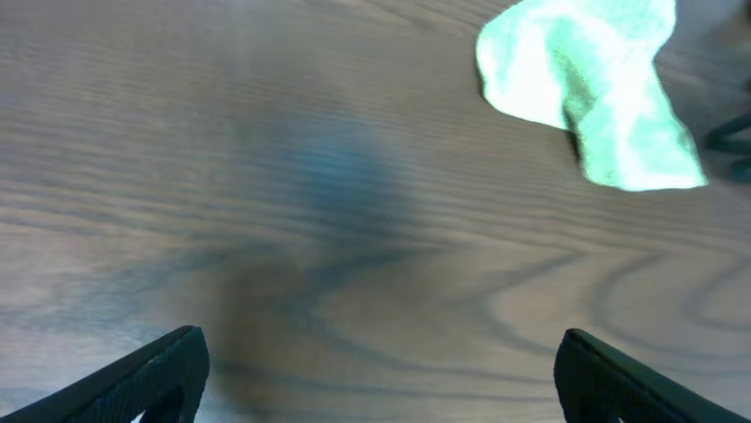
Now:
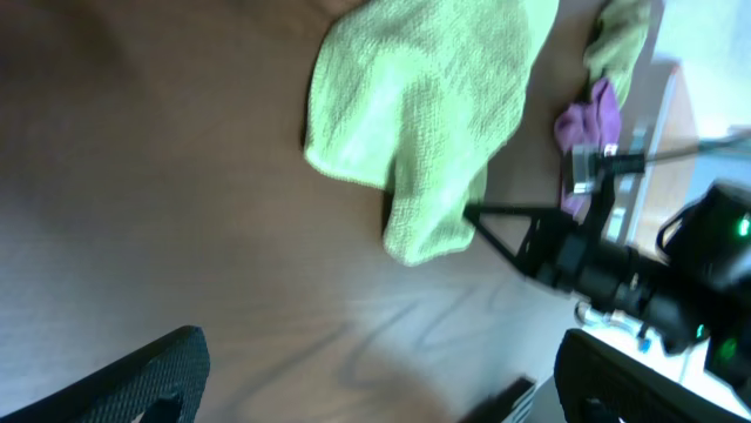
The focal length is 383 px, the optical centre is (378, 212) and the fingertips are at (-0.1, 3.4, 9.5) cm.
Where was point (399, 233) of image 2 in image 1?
[596, 149]
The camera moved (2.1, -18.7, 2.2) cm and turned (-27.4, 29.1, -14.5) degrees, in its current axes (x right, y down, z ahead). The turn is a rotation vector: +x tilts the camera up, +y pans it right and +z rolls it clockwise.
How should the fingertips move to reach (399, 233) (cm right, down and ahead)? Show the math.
Match in image 1: (596, 149)
Lens distortion: small
Without the rotation = (596, 149) rotated by (27.4, -29.1, 14.5) degrees = (429, -7)
Disparity in y = -7 - 233 = -240 px
Pixels from centre = -7 - 212 = -219 px
Depth = (focal length * move down - pixels from centre * move ahead) / disparity = (383 * (-18.7) - (-219) * 2.2) / (-240) = (-7162.1 - (-481.8)) / (-240) = -6680.3 / (-240) = 27.8 cm
Right of the camera = (x - centre x) * depth / focal length = (399 - 378) * 27.8 / 383 = 1.5 cm
Down from the camera = (y - centre y) * depth / focal length = (233 - 212) * 27.8 / 383 = 1.5 cm
From the fingertips = (right, down, depth) - fingertips = (1.5, 1.5, 27.8) - (-0.1, 3.4, 9.5) = (1.6, -1.9, 18.3) cm
Would the fingertips close on that exact spot? no
